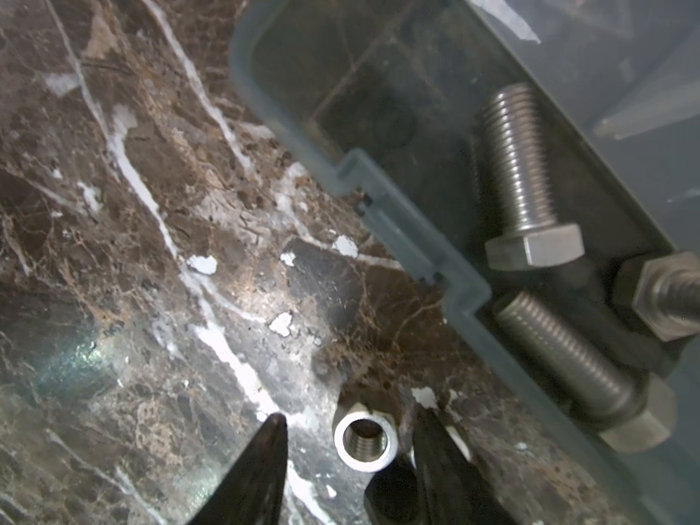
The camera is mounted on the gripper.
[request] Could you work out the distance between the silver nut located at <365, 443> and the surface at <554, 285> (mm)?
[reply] About 90 millimeters.
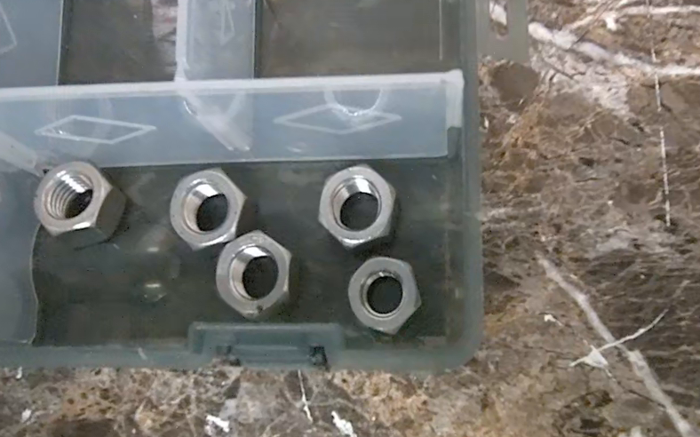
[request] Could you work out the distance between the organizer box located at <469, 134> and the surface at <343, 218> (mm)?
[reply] About 63 millimeters.
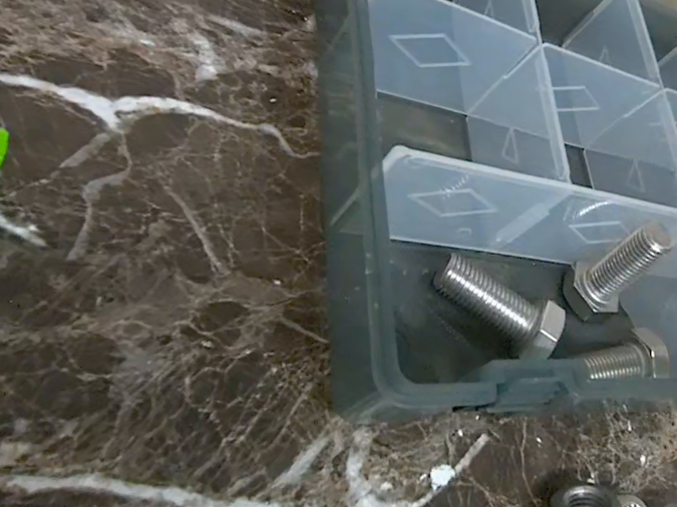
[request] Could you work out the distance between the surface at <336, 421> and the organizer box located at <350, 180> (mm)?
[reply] About 73 millimeters.
